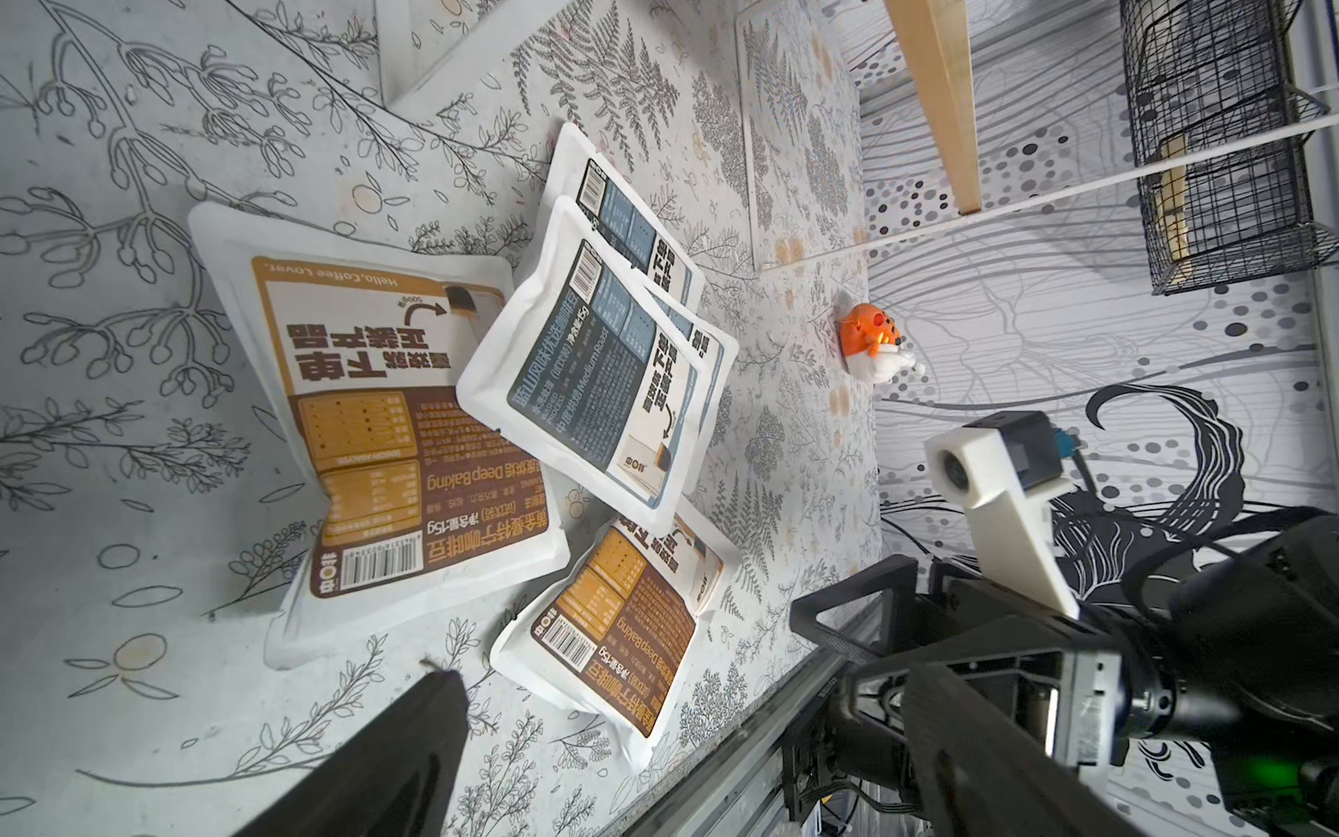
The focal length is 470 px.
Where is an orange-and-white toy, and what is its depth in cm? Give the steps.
Location: (872, 338)
Endpoints: (850, 311), (891, 380)
Apparent size = √((891 - 850)² + (380 - 311)²) = 80 px
Actual size ≈ 8.8 cm
Depth = focal length · actual size / apparent size = 470 · 8.8 / 80 = 51.7 cm
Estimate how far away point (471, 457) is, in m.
0.159
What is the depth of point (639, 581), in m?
0.223
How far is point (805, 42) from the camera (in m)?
0.542
